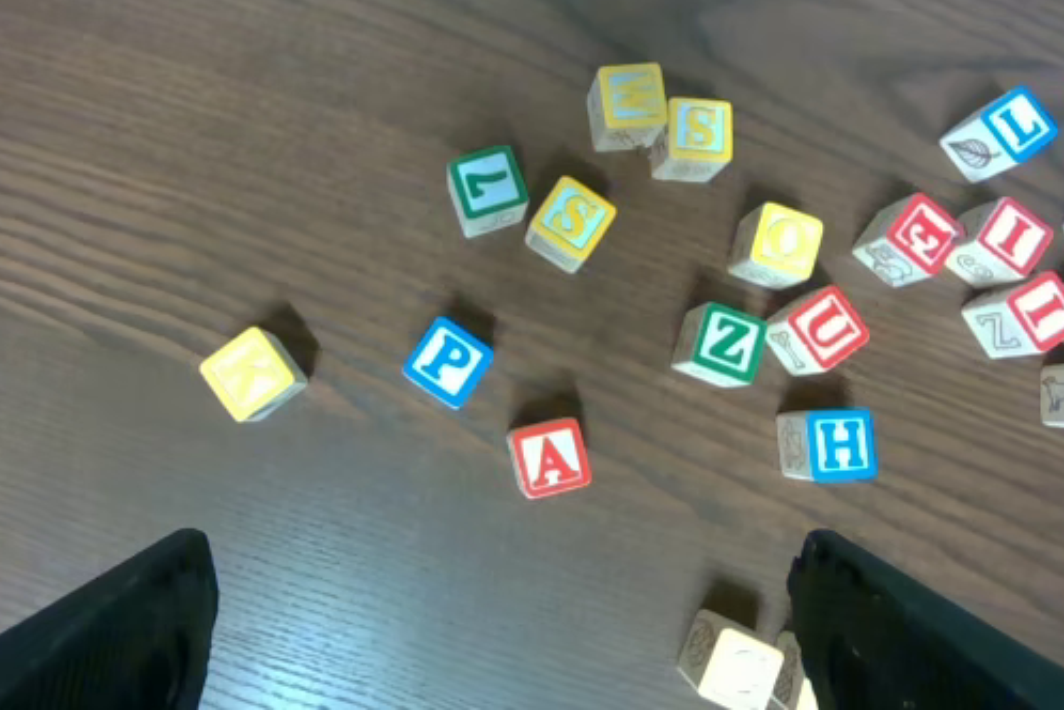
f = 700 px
In the robot's view, is the yellow-topped cube at (x=691, y=152) wider than 5 centimeters? Yes or no?
No

if the fingers only open to 5 centimeters, is the yellow cube at (x=571, y=221) too wide for them? Yes or no?
No

where is the yellow cube at (x=571, y=221) relative to the yellow-topped cube at (x=691, y=152) in camera left/right, up/down, forward/back terms?
5.7 centimeters left, 3.3 centimeters down and 0.9 centimeters back

